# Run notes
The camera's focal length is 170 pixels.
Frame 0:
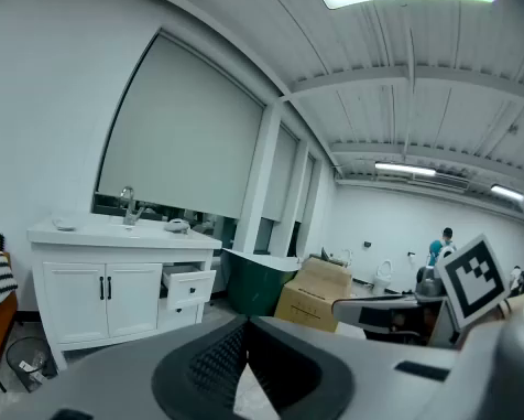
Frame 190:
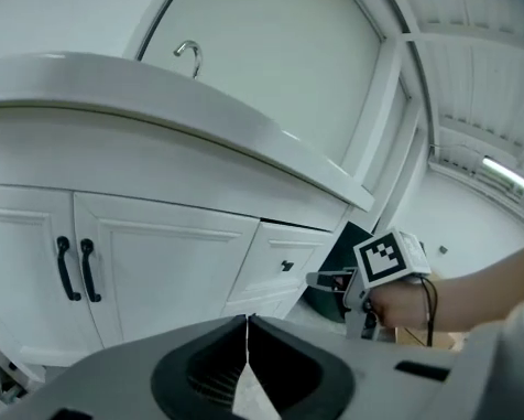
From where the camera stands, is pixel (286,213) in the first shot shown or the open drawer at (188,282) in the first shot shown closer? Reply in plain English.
The open drawer at (188,282) in the first shot shown, I think.

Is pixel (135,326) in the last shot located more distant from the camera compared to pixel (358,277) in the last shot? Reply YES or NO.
YES

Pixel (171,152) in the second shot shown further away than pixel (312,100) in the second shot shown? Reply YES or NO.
NO

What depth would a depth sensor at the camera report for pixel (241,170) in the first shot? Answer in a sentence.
Pixel (241,170) in the first shot sits about 211 centimeters away.

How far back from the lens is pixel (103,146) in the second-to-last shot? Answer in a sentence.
Its depth is about 91 centimeters.

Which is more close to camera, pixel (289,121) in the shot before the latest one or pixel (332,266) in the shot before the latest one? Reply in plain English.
Pixel (332,266) in the shot before the latest one, by the look of it.

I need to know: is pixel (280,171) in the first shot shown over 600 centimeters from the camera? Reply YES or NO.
NO

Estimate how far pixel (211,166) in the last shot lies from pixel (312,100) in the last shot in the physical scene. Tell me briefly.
Around 117 centimeters.

